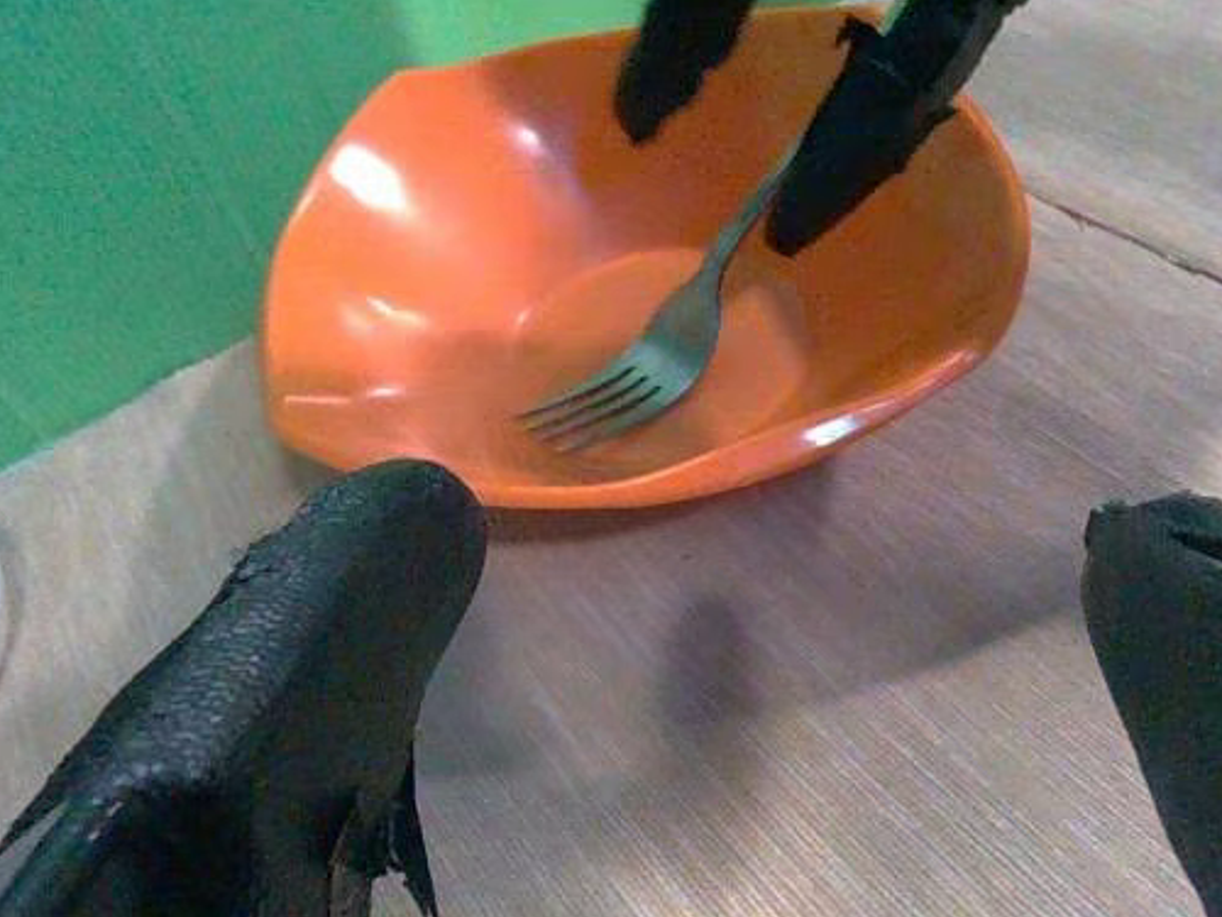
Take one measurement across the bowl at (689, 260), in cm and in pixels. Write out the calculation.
True size: about 17.9 cm
Edges: (266, 316), (1024, 217)
Size in pixels = sqrt((1024 - 266)^2 + (316 - 217)^2) = 764 px
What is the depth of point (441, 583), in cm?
8.9
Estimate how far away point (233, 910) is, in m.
0.061
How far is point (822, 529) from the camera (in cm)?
23.8
